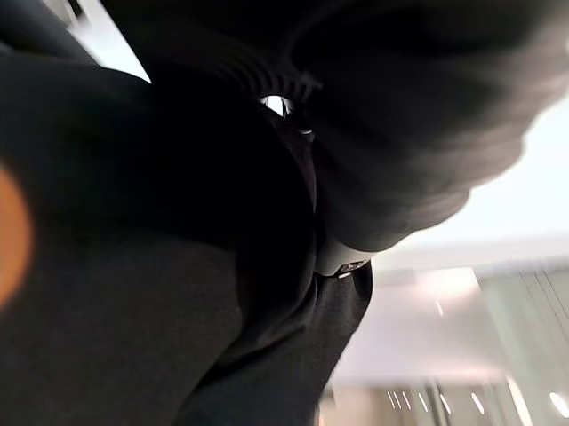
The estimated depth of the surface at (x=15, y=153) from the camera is 3.4 in.
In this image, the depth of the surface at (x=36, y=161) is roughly 3.5 in.
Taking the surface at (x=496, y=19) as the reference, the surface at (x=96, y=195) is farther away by 2.0 in.
